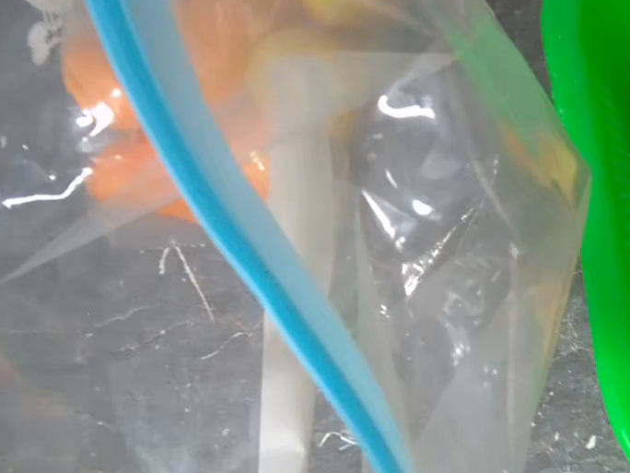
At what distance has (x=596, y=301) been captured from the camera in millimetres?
222

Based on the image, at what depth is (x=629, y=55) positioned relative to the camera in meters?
0.293

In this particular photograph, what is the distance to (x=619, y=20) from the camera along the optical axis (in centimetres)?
27.8

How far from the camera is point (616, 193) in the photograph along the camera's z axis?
0.238m

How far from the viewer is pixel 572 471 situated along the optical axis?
0.291 metres

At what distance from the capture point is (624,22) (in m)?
0.281
